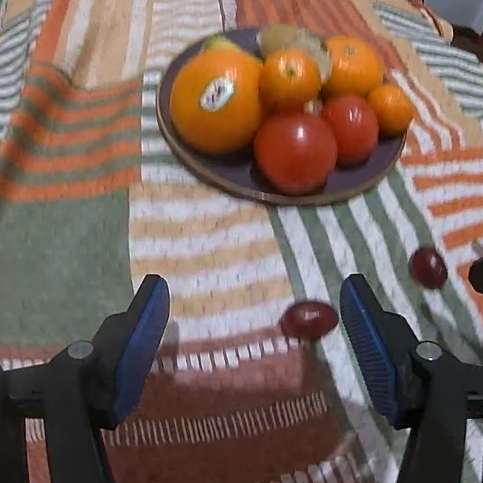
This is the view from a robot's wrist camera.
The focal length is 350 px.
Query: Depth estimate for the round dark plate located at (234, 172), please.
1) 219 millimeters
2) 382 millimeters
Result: 1
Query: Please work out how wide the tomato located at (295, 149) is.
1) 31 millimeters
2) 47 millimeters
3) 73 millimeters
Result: 2
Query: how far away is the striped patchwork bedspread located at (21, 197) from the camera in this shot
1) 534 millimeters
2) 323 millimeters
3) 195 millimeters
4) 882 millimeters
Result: 3
